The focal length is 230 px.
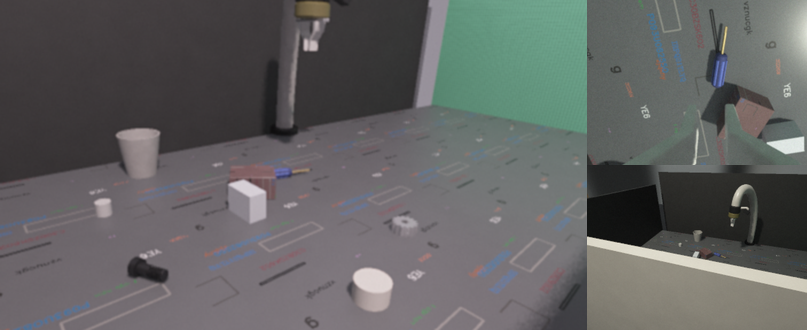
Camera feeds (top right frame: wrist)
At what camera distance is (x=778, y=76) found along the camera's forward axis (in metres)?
0.39

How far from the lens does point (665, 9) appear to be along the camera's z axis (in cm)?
35.6

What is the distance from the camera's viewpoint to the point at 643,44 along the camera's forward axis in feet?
1.25

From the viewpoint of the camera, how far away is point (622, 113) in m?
0.44

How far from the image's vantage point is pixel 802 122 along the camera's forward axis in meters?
0.43

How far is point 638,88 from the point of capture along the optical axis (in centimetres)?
41.7

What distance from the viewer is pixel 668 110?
0.43m

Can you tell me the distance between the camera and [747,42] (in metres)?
0.37

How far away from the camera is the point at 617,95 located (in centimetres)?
42.5
